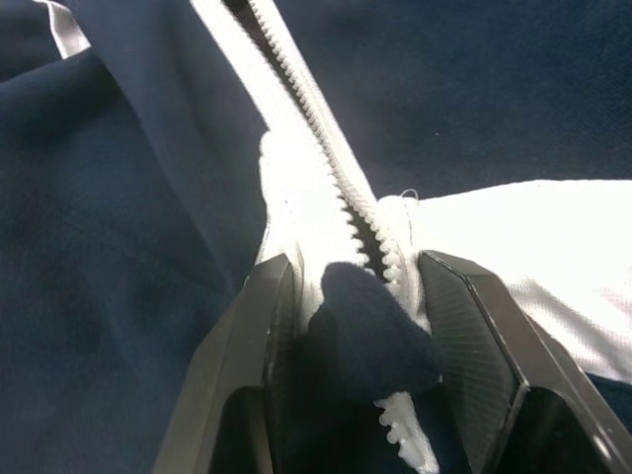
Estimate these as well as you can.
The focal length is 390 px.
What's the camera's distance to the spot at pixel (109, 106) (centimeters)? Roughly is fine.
The spot at pixel (109, 106) sits about 12 cm away.
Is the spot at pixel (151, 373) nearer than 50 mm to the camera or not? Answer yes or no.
no
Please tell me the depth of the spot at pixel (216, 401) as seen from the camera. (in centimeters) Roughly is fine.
6 cm, roughly.
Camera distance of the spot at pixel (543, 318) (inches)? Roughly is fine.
3 in.
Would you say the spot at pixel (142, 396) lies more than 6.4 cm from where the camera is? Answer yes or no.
yes
